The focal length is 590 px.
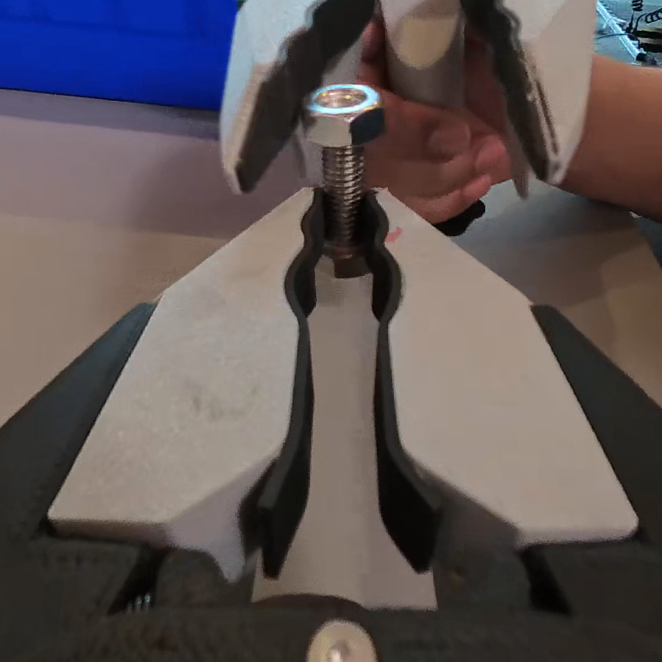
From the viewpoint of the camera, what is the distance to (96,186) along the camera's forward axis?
1.025ft

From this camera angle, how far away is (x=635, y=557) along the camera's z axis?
0.213 feet

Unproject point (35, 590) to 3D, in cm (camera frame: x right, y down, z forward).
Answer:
(-2.9, 2.4, 6.3)

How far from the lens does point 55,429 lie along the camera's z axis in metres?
0.078

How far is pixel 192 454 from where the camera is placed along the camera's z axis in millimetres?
75

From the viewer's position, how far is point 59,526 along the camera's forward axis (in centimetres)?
6.9

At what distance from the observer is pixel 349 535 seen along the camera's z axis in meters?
0.197

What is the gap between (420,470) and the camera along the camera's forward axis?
7.3cm

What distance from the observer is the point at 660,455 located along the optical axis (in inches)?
2.90

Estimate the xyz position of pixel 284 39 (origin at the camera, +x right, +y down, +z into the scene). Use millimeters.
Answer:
(-10, -65, 122)

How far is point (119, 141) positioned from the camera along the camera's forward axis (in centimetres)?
34.3
